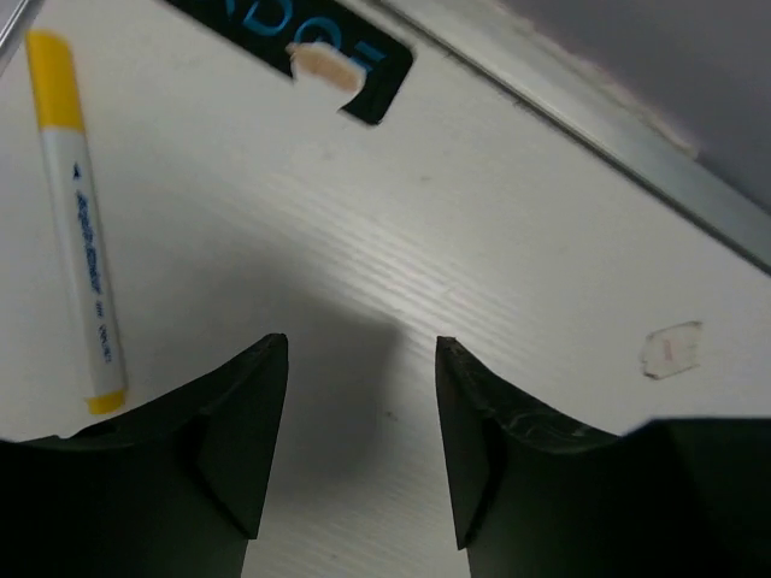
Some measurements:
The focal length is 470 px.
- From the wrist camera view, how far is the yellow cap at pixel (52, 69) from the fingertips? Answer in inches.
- ~5.2 inches.
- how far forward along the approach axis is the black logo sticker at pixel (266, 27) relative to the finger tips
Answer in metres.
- ~0.098 metres.
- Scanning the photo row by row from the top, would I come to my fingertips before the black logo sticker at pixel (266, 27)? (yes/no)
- No.
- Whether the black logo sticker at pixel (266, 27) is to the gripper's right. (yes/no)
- No.
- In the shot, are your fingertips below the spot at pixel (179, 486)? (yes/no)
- No.
